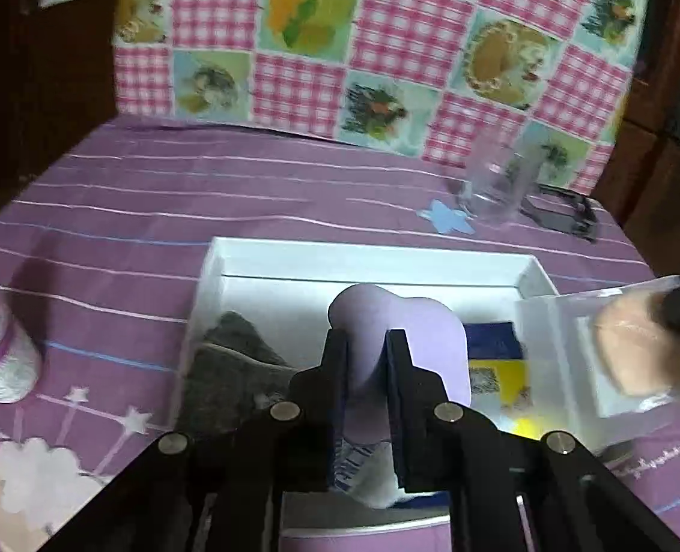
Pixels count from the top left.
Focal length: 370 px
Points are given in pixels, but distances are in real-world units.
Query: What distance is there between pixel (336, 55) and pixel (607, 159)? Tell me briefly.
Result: The estimated distance from pixel (607, 159) to pixel (336, 55) is 0.436 metres.
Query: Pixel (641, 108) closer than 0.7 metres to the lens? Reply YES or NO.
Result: YES.
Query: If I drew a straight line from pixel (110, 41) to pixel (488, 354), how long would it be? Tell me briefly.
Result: Straight-line distance, pixel (110, 41) to pixel (488, 354): 0.625 metres.
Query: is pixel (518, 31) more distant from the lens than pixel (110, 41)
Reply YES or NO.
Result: NO.
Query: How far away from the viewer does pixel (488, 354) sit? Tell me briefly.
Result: In camera coordinates, pixel (488, 354) has a depth of 0.227 metres.
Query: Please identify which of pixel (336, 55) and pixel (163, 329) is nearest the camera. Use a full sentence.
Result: Comparing pixel (336, 55) and pixel (163, 329), the smaller distance from the camera belongs to pixel (163, 329).
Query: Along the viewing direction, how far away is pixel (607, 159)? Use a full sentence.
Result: The estimated depth of pixel (607, 159) from the camera is 0.442 metres.
